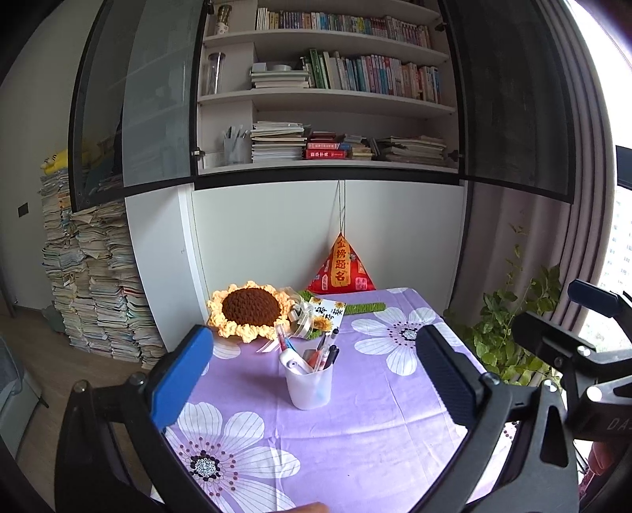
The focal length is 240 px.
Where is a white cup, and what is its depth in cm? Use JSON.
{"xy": [309, 382], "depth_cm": 31.1}
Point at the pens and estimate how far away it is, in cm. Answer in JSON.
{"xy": [325, 351], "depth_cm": 29.5}
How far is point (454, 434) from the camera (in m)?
0.254
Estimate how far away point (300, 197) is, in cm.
78.4
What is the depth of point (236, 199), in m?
0.755
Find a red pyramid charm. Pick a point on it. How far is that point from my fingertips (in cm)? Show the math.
Where the fingertips would meet: pixel (317, 320), depth ≈ 13.1 cm
Red pyramid charm: pixel (342, 272), depth ≈ 74.4 cm
Ahead = object depth − fingertip depth = 74.4 − 13.1 = 61.3 cm
Right of the fingertips ≈ 7.6 cm
Down from the fingertips ≈ 1.2 cm
Distance = √(ahead² + right² + down²) = √(61.3² + 7.6² + 1.2²) = 61.8 cm
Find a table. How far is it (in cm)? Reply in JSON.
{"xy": [356, 442], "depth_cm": 27.3}
